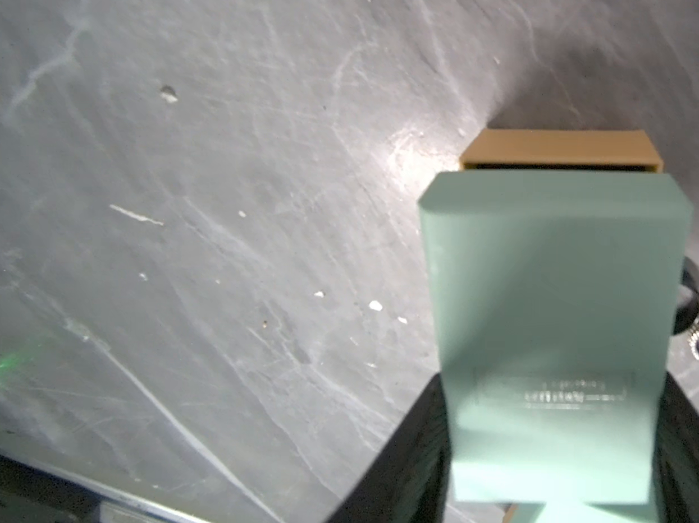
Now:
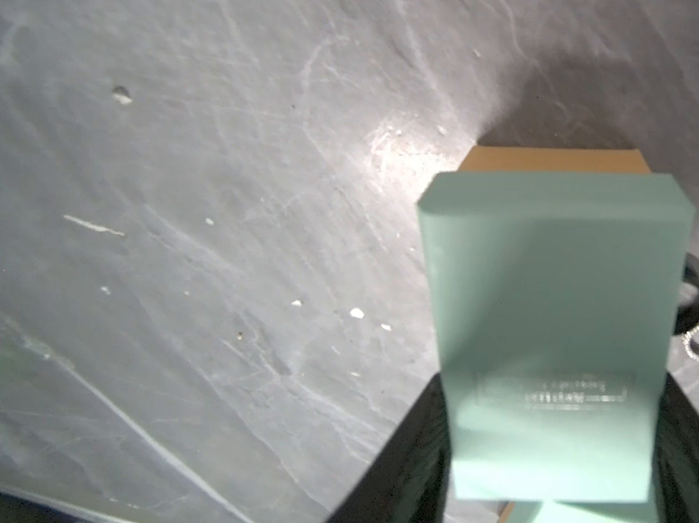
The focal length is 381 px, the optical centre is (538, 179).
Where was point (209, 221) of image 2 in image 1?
[241, 214]
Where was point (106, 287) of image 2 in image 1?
[144, 273]
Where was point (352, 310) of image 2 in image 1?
[371, 303]
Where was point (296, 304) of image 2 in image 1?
[319, 295]
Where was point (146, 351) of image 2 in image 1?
[177, 336]
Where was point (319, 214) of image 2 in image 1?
[343, 209]
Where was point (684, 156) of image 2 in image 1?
[693, 161]
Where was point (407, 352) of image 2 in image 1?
[422, 345]
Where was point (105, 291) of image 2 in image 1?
[142, 277]
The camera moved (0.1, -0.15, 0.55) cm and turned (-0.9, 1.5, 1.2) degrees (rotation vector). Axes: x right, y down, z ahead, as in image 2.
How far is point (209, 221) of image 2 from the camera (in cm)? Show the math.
In image 1: (241, 214)
Lens distortion: small
Corrected for the turn = (241, 214) rotated by (0.9, -1.5, -1.2) degrees = (226, 215)
Parallax in x = 226 - 209 = 17 px
Pixels from centre = 226 - 538 = -312 px
Depth = (focal length * move right - pixels from centre * move ahead) / parallax = (381 * 0.1 - (-312) * 0.55) / 17 = (38.1 - (-171.6)) / 17 = 209.7 / 17 = 12.3 cm
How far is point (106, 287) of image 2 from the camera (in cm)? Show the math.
In image 1: (144, 273)
Lens distortion: small
Corrected for the turn = (144, 273) rotated by (0.9, -1.5, -1.2) degrees = (126, 278)
Parallax in x = 126 - 106 = 20 px
Pixels from centre = 126 - 538 = -412 px
Depth = (focal length * move right - pixels from centre * move ahead) / parallax = (381 * 0.1 - (-412) * 0.55) / 20 = (38.1 - (-226.6)) / 20 = 264.7 / 20 = 13.2 cm
